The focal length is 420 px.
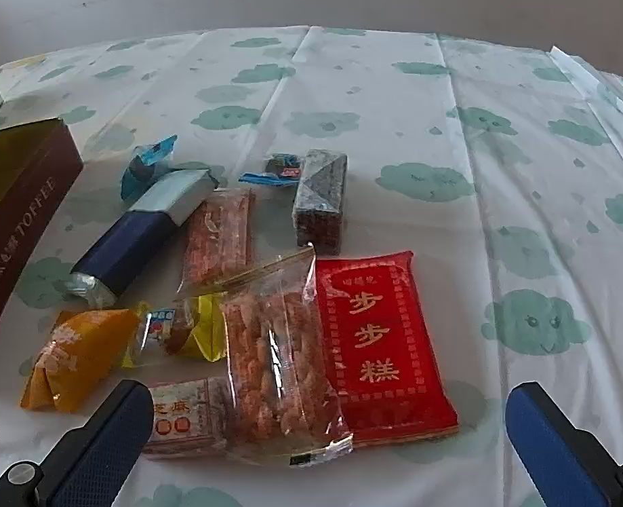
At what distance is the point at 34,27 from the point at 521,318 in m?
1.902

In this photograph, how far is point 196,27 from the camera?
3.895 feet

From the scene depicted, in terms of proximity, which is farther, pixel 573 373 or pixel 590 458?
pixel 573 373

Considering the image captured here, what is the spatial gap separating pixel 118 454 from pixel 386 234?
0.683 ft

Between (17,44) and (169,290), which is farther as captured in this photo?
(17,44)

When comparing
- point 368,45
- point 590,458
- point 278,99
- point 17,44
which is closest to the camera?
point 590,458

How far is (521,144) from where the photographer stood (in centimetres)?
32.7

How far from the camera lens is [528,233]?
0.255 meters

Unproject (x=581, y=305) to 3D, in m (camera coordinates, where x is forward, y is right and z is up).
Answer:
(0.214, 0.163, -0.031)

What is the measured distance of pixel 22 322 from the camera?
22.7 centimetres

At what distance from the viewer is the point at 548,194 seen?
0.282 m

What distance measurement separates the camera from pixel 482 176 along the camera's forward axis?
0.297 metres

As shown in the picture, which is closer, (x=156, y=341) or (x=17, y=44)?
(x=156, y=341)

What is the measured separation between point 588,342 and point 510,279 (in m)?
0.062

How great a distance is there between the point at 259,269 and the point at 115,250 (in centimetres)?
9.1

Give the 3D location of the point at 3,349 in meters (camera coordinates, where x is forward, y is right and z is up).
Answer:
(0.213, -0.202, -0.061)

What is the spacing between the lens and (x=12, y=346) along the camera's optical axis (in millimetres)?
214

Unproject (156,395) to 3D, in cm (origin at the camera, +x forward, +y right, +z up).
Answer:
(17.0, -6.9, -6.3)

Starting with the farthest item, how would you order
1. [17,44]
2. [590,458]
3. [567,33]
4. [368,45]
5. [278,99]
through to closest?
[17,44], [567,33], [368,45], [278,99], [590,458]

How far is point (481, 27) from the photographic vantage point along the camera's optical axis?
1.000 m

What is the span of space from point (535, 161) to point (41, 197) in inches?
15.93

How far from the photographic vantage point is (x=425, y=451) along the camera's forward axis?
16.9 cm

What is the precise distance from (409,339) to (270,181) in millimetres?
134
